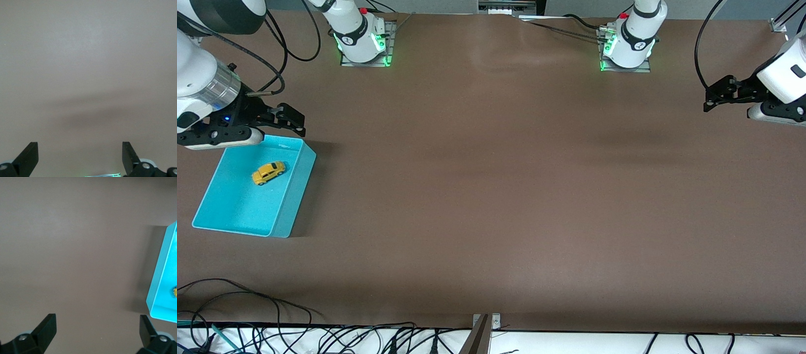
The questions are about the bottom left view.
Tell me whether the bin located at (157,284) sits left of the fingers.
no

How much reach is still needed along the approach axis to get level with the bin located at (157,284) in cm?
28.9

